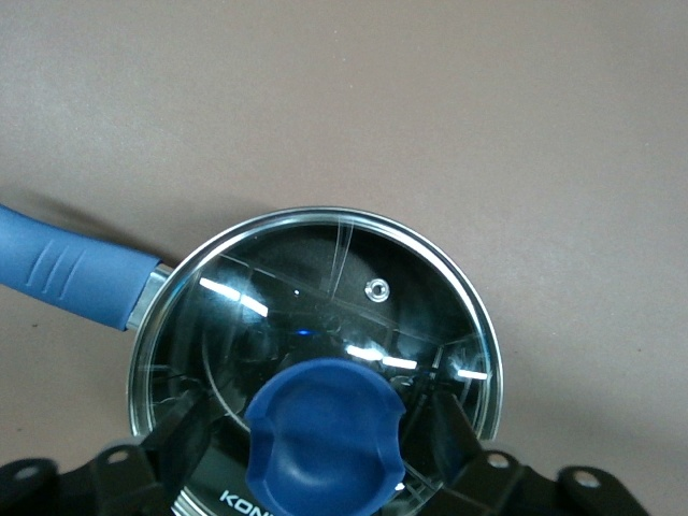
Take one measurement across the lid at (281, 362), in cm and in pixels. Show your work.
Actual size ~ 16.6 cm
Opposite edges: (132, 362), (499, 362)
Apparent size = 499 - 132 = 367 px
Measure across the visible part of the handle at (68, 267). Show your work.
Actual size ~ 3.3 cm
Opposite edges: (56, 305), (79, 234)
Apparent size = sqrt((79 - 56)**2 + (305 - 234)**2) = 75 px
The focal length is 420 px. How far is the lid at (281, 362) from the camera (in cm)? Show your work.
Distance from the camera = focal length * actual size / apparent size = 420 * 16.6 / 367 = 19.0 cm
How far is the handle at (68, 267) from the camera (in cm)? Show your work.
Distance from the camera = focal length * actual size / apparent size = 420 * 3.3 / 75 = 18.5 cm
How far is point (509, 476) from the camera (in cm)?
10.1
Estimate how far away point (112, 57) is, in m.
0.254
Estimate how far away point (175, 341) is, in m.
0.191
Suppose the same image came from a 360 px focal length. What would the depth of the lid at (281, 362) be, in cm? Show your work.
Distance from the camera = focal length * actual size / apparent size = 360 * 16.6 / 367 = 16.3 cm
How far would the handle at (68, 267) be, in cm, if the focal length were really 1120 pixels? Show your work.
Distance from the camera = focal length * actual size / apparent size = 1120 * 3.3 / 75 = 49.3 cm
